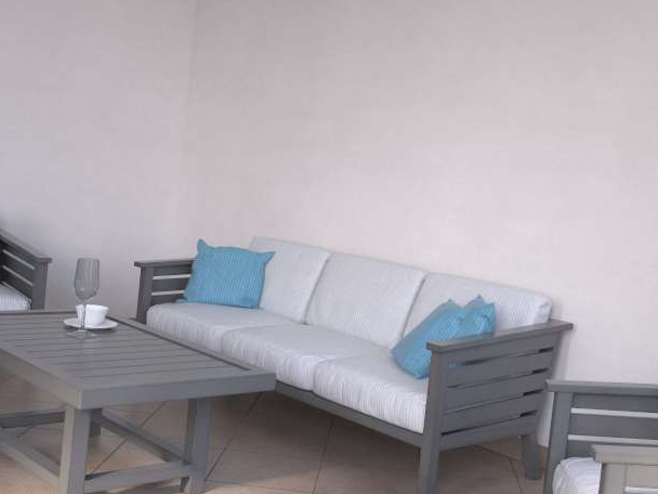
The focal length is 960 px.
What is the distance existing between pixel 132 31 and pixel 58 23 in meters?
0.47

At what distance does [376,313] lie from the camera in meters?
4.45

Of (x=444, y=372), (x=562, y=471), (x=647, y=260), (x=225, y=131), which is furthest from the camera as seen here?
(x=225, y=131)

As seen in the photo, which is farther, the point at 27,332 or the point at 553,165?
the point at 553,165

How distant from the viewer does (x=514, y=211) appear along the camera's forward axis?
4222 millimetres

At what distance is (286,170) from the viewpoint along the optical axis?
17.9 feet

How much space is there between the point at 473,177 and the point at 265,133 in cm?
162

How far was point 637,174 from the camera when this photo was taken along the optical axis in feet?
12.3

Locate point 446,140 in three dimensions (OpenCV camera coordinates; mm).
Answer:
(560, -508, 4539)

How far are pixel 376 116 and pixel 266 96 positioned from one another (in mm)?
949

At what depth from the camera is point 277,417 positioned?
4523 millimetres

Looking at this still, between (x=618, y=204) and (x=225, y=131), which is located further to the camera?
(x=225, y=131)

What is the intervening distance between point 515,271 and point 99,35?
3.04m

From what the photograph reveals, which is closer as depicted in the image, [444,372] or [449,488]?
[444,372]

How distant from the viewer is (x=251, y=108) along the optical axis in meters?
5.72

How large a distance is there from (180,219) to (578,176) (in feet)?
10.0

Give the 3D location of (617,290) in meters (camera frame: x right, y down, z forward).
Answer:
(1.16, 0.18, 3.82)

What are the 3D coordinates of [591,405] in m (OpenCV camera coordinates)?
(0.82, 0.49, 2.97)

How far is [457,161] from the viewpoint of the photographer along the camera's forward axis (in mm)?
4485

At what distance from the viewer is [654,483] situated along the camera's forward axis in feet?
7.26

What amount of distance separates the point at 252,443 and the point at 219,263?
1.26m

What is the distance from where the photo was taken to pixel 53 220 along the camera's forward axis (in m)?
5.77

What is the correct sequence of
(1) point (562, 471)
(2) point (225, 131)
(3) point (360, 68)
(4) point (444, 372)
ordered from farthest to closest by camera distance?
(2) point (225, 131)
(3) point (360, 68)
(4) point (444, 372)
(1) point (562, 471)
